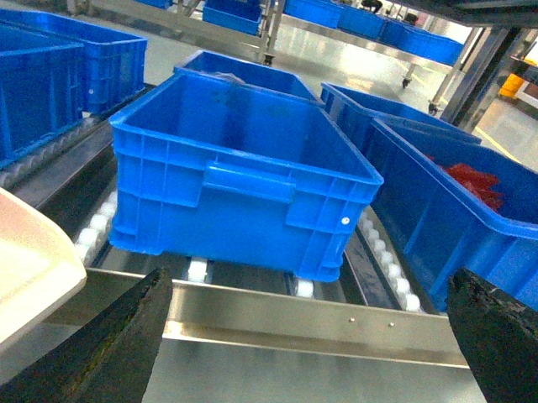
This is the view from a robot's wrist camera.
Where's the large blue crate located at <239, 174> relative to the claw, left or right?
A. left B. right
A

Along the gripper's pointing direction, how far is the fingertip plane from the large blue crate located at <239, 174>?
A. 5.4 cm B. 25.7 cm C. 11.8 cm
B

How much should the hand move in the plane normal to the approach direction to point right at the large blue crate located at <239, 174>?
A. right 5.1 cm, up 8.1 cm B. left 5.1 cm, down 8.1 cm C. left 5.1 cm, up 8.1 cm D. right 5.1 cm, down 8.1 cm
B

